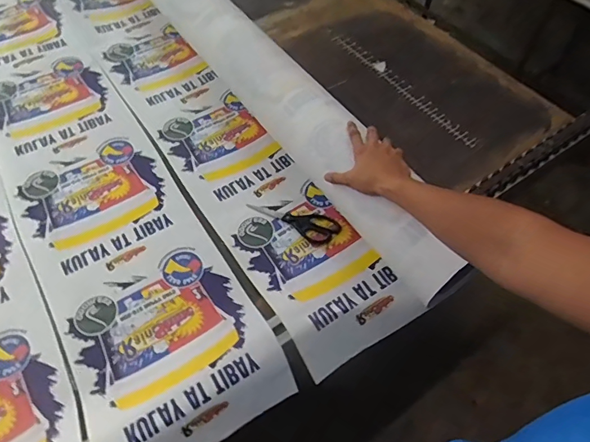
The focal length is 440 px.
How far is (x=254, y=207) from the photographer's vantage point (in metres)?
0.93

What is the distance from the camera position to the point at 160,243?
884 mm

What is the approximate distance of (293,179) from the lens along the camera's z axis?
3.181 feet

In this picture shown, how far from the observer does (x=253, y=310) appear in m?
0.79

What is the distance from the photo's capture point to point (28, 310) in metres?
0.79

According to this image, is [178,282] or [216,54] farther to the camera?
[216,54]

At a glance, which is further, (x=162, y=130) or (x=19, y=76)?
(x=19, y=76)

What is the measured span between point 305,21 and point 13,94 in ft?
2.66

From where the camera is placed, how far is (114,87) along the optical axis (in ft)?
3.81

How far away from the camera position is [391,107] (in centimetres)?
111.5

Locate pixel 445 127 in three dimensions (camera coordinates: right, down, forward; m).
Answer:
(0.358, -0.224, 1.057)

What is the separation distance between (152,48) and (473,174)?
950 mm

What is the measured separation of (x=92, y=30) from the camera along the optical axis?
1.30 metres

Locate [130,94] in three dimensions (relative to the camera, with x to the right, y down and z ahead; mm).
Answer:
(-423, -326, 1140)

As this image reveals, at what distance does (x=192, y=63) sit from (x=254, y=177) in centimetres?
44.5

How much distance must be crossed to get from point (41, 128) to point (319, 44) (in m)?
0.78

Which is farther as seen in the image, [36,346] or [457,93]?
[457,93]

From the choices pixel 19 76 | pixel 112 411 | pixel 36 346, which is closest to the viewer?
pixel 112 411

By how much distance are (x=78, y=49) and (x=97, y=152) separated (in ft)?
1.41

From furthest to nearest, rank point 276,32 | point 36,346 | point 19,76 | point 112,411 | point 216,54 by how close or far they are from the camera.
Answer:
point 276,32 > point 19,76 > point 216,54 > point 36,346 > point 112,411

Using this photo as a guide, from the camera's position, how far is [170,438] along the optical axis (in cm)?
67.7

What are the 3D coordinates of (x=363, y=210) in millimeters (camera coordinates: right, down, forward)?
(120, -19, 768)

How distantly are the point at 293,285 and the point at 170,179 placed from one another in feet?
1.26
